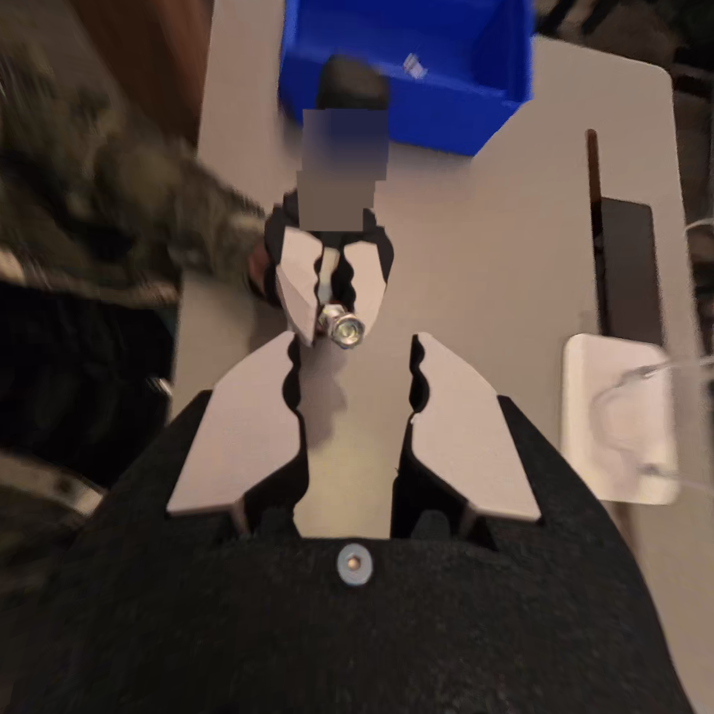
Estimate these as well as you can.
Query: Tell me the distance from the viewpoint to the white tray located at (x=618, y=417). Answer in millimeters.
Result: Roughly 417 mm from the viewpoint.
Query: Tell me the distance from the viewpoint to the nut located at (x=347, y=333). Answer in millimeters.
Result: Roughly 151 mm from the viewpoint.
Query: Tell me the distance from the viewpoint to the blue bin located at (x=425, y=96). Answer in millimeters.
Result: Roughly 349 mm from the viewpoint.
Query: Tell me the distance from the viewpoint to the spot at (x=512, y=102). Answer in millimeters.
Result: Roughly 355 mm from the viewpoint.
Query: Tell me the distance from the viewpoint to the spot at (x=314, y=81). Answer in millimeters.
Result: Roughly 341 mm from the viewpoint.
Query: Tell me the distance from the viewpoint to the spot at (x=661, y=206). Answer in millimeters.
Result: Roughly 494 mm from the viewpoint.
